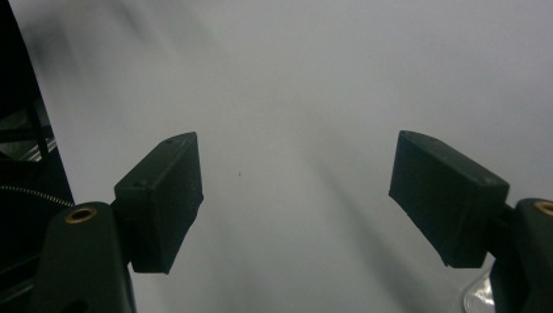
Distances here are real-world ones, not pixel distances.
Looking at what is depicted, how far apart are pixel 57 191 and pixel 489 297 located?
31.0 centimetres

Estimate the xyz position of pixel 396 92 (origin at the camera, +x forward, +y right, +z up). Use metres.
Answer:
(0.177, 0.074, 0.040)

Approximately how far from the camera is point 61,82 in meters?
0.276

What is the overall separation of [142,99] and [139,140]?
0.039 m

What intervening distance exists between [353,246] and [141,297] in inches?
5.10

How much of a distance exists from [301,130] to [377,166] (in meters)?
0.052

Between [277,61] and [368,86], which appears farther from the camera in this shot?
[277,61]

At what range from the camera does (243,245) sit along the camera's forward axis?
0.166 m

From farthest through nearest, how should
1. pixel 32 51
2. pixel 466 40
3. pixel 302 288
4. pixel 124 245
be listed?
pixel 32 51 → pixel 466 40 → pixel 302 288 → pixel 124 245

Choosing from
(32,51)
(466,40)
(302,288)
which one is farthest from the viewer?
(32,51)

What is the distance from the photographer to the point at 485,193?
0.069 meters

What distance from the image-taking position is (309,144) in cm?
18.0

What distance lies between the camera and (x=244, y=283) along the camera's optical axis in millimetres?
158

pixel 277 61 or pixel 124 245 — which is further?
pixel 277 61

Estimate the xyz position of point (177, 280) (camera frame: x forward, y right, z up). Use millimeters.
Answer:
(169, -58, -74)

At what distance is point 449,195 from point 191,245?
146 millimetres

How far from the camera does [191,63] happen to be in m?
0.236

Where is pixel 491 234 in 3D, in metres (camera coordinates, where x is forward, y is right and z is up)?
(0.071, 0.054, -0.020)

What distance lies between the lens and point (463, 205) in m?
0.073

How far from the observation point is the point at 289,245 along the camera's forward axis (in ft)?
0.522

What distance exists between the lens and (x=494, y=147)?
15.0 centimetres

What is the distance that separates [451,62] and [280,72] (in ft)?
0.361

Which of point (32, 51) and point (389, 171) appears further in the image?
point (32, 51)
